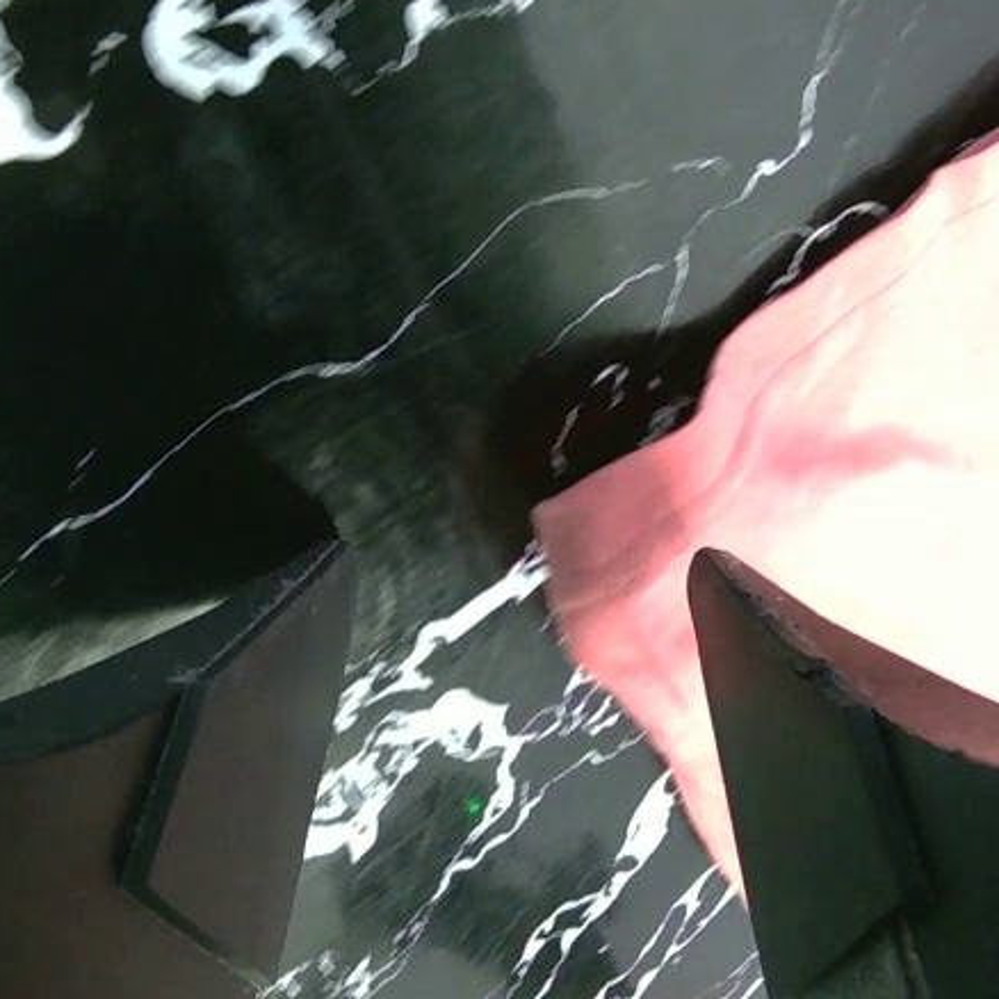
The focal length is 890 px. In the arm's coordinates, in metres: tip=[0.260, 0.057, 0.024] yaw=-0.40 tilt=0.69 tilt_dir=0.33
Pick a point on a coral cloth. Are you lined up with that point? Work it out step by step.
Coral cloth: at (977, 441)
Going straight down, the gripper lands at: (464, 528)
Gap right in the picture ≈ 0.151 m
Gap up in the picture ≈ -0.012 m, after correcting for the viewing angle (in raw pixels, the point is above the landing spot)
Picture right, in the arm's axes = (cos(yaw), sin(yaw)) = (cos(-0.40), sin(-0.40)) = (0.921, -0.389)
Picture up, in the arm's axes = (-sin(yaw), cos(yaw)) = (0.389, 0.921)
Move = gap right × picture right + gap up × picture up = 0.151 × (0.921, -0.389) + (-0.012) × (0.389, 0.921) = (0.134, -0.070) m
Target = tip + move = (0.260, 0.057) + (0.134, -0.070) = (0.394, -0.013) m
Distance to move = √(0.134² + (-0.070)²) = 0.151 m
Lined up (within 0.02 m)? 0.151 ≥ 0.02, so no
